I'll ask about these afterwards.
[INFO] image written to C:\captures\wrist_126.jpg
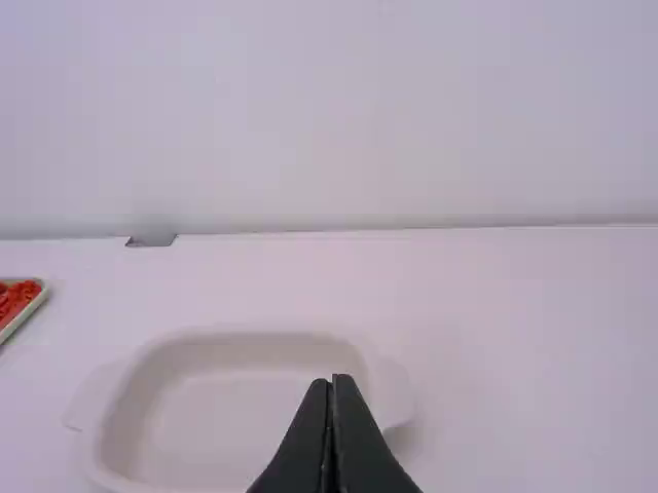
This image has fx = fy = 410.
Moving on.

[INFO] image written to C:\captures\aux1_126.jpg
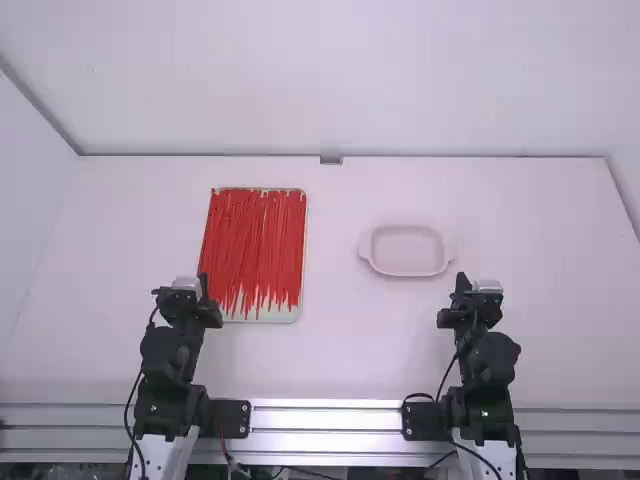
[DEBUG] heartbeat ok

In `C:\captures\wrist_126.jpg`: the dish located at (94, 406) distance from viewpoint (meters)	0.274
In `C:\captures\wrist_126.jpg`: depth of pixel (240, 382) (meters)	0.339
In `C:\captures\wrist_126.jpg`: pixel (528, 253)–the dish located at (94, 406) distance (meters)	0.498
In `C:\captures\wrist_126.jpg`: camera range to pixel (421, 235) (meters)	0.567
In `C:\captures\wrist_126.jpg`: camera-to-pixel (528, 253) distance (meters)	0.521
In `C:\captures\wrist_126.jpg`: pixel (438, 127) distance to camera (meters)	0.539
